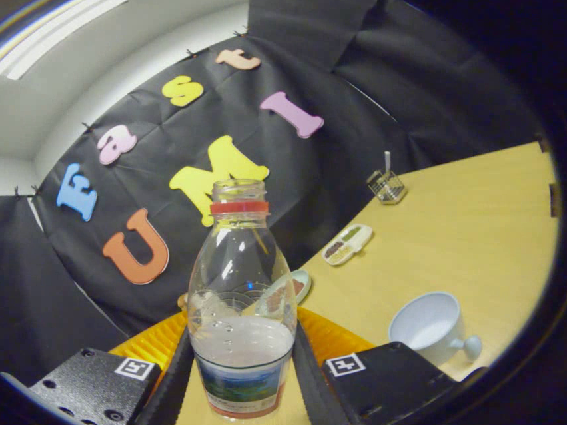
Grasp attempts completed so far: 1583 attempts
Operator: Measure how far the point seen at 336,340 and the surface at 287,158 are from each other. (in centimeters) Answer in a sentence.
Robot: The point seen at 336,340 and the surface at 287,158 are 85.9 centimetres apart.
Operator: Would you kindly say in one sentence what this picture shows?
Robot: A gripper holds an open plastic bottle in front of a table with tableware and a black backdrop decorated with colourful letters.
Operator: Work out how far the surface at 80,206 is from the camera's viewpoint. (in centimeters) Answer in a sentence.
Robot: The surface at 80,206 has a depth from the camera of 75.4 centimetres.
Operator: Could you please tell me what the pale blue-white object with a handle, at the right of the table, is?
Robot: A mug
Operator: does the surface at 129,188 sit closer to the lens than the surface at 317,78 does
Robot: yes
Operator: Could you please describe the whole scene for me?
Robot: A gripper is holding a clear plastic bottle with some liquid in it, above a light wooden table. On the table there are a pale mug, some dishes and a small dark mesh holder with a utensil in it. Behind it, black fabric hangs on the wall with large colourful letters attached.
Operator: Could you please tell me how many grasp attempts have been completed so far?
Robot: So far, 1583 attempts have been completed.
Operator: Please tell me whether the point seen at 336,340 or the oval dish seen at 348,244 is farther from the camera. Answer in a sentence.
Robot: Of the point seen at 336,340 and the oval dish seen at 348,244, the camera is farther from the oval dish.
